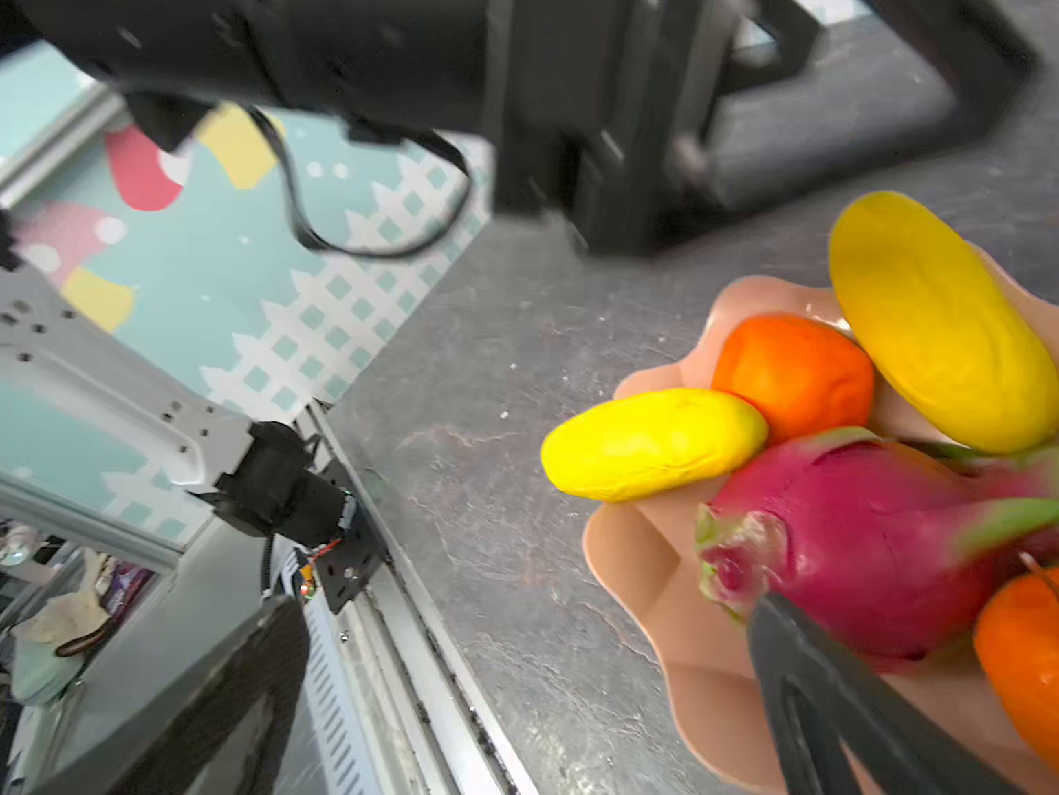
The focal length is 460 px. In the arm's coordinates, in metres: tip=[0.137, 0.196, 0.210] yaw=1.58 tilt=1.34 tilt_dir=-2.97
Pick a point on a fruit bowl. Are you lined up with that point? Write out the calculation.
Fruit bowl: at (712, 690)
Spot straight below the gripper: (720, 745)
Gap right in the picture: about -0.004 m
Gap up in the picture: about 0.022 m
Picture right, in the arm's axes = (cos(yaw), sin(yaw)) = (cos(1.58), sin(1.58)) = (-0.009, 1.000)
Picture up, in the arm's axes = (-sin(yaw), cos(yaw)) = (-1.000, -0.009)
Move = gap right * picture right + gap up * picture up = -0.004 * (-0.009, 1.000) + 0.022 * (-1.000, -0.009) = (-0.022, -0.004) m
Goal = tip + move = (0.137, 0.196) + (-0.022, -0.004) = (0.115, 0.192) m
Distance to move = sqrt((-0.022)^2 + (-0.004)^2) = 0.022 m
Lined up (within 0.02 m)? 0.022 >= 0.02, so no
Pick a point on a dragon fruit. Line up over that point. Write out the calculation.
Dragon fruit: at (881, 535)
Spot straight below the gripper: (720, 745)
Gap right in the picture: about 0.078 m
Gap up in the picture: about 0.048 m
Picture right, in the arm's axes = (cos(yaw), sin(yaw)) = (cos(1.58), sin(1.58)) = (-0.009, 1.000)
Picture up, in the arm's axes = (-sin(yaw), cos(yaw)) = (-1.000, -0.009)
Move = gap right * picture right + gap up * picture up = 0.078 * (-0.009, 1.000) + 0.048 * (-1.000, -0.009) = (-0.049, 0.078) m
Goal = tip + move = (0.137, 0.196) + (-0.049, 0.078) = (0.088, 0.274) m
Distance to move = sqrt((-0.049)^2 + 0.078^2) = 0.092 m
Lined up already (within 0.02 m)? 0.092 >= 0.02, so no
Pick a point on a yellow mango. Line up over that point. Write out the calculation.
Yellow mango: at (657, 440)
Spot straight below the gripper: (720, 745)
Gap right in the picture: about 0.012 m (measured in the arm's xy plane; from this camera angle, the point appears left of the landing spot)
Gap up in the picture: about 0.106 m
Picture right, in the arm's axes = (cos(yaw), sin(yaw)) = (cos(1.58), sin(1.58)) = (-0.009, 1.000)
Picture up, in the arm's axes = (-sin(yaw), cos(yaw)) = (-1.000, -0.009)
Move = gap right * picture right + gap up * picture up = 0.012 * (-0.009, 1.000) + 0.106 * (-1.000, -0.009) = (-0.106, 0.011) m
Goal = tip + move = (0.137, 0.196) + (-0.106, 0.011) = (0.031, 0.207) m
Distance to move = sqrt((-0.106)^2 + 0.011^2) = 0.107 m
Lined up already (within 0.02 m)? 0.107 >= 0.02, so no
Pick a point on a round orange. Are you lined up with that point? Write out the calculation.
Round orange: at (789, 363)
Spot straight below the gripper: (720, 745)
Gap right in the picture: about 0.081 m
Gap up in the picture: about 0.134 m
Picture right, in the arm's axes = (cos(yaw), sin(yaw)) = (cos(1.58), sin(1.58)) = (-0.009, 1.000)
Picture up, in the arm's axes = (-sin(yaw), cos(yaw)) = (-1.000, -0.009)
Move = gap right * picture right + gap up * picture up = 0.081 * (-0.009, 1.000) + 0.134 * (-1.000, -0.009) = (-0.135, 0.080) m
Goal = tip + move = (0.137, 0.196) + (-0.135, 0.080) = (0.002, 0.276) m
Distance to move = sqrt((-0.135)^2 + 0.080^2) = 0.157 m
Lined up (within 0.02 m)? 0.157 >= 0.02, so no
